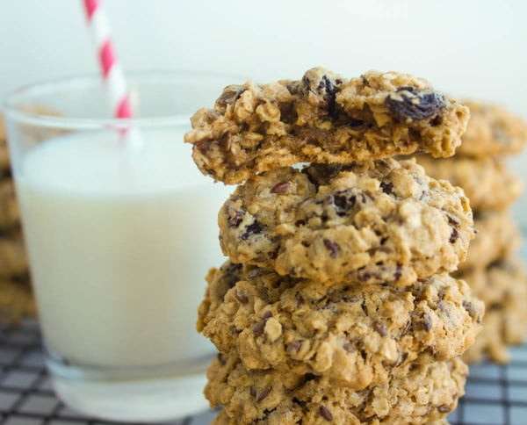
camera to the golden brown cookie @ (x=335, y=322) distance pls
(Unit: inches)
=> around 10.3 in
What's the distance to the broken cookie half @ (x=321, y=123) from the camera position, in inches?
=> around 10.3 in
